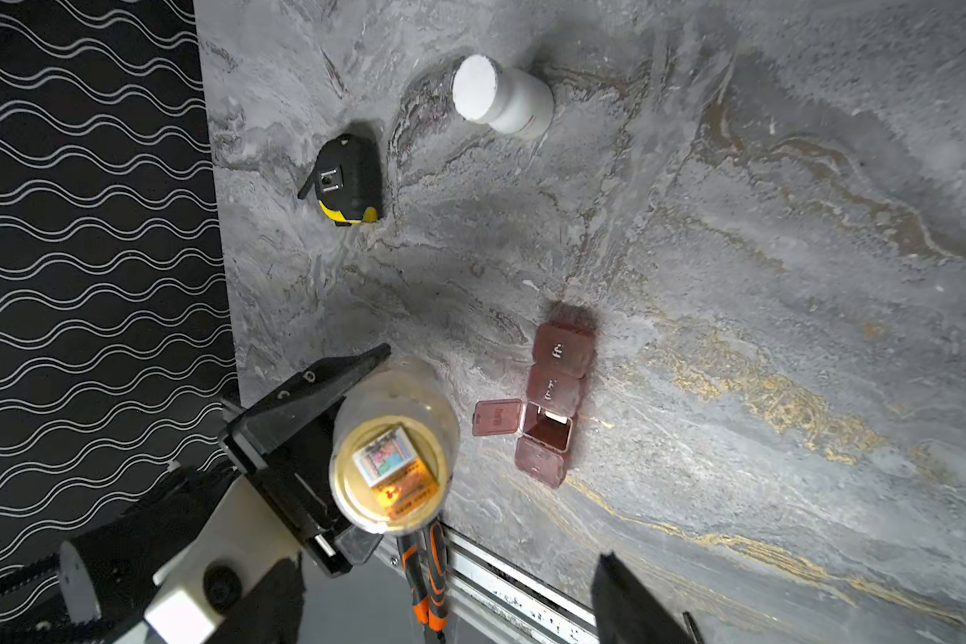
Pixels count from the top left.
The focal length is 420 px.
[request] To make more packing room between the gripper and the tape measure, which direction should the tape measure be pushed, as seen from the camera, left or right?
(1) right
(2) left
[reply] (2)
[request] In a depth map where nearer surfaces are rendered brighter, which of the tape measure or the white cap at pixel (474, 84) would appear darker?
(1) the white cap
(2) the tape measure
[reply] (2)
